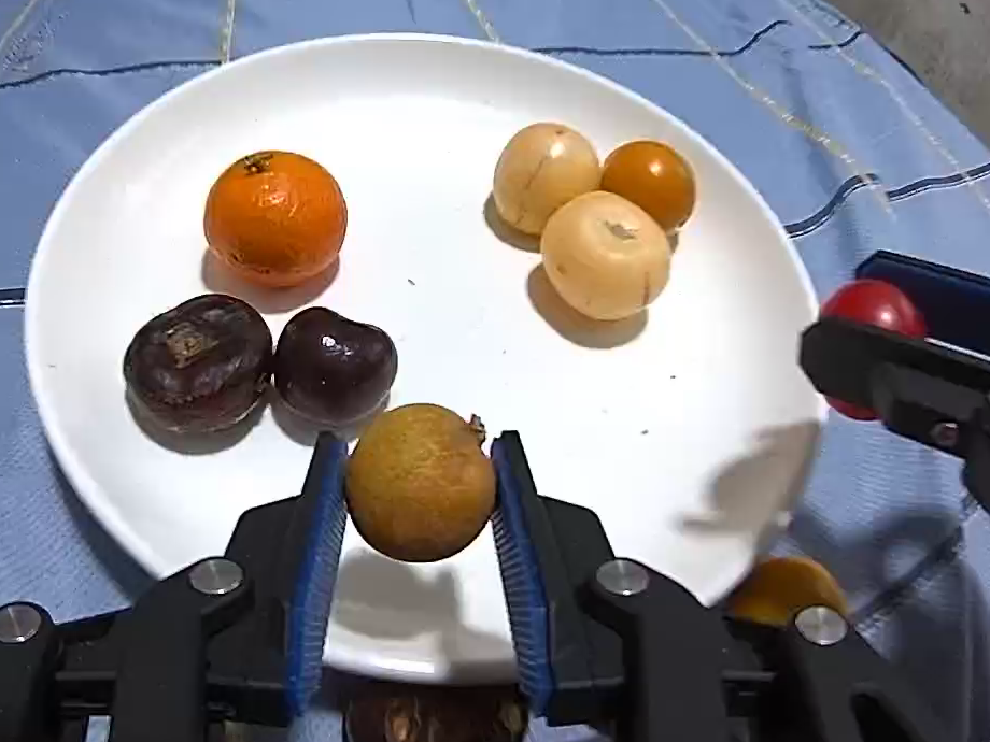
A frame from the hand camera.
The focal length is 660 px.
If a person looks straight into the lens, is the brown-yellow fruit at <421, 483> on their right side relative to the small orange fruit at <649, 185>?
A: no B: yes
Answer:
B: yes
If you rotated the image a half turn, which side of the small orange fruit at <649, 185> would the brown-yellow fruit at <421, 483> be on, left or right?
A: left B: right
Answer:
B: right
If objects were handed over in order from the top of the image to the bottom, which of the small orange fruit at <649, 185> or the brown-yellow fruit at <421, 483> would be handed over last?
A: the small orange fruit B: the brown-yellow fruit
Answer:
B: the brown-yellow fruit
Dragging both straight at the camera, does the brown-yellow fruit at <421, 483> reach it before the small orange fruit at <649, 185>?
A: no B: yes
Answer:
B: yes
